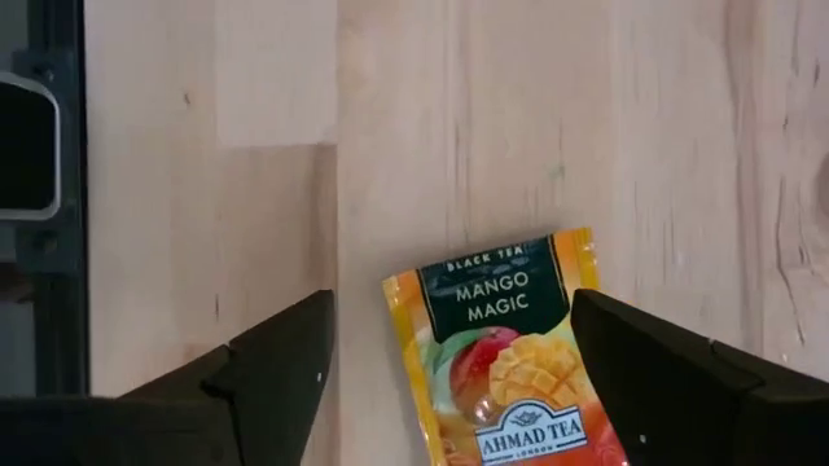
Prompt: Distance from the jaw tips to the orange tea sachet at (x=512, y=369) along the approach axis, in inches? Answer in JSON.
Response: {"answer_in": 0.5}

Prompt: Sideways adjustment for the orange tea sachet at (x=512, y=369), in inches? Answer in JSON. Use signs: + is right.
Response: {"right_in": 0.7}

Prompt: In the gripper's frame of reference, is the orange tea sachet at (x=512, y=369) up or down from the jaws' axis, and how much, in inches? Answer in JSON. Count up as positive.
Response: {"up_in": -1.2}

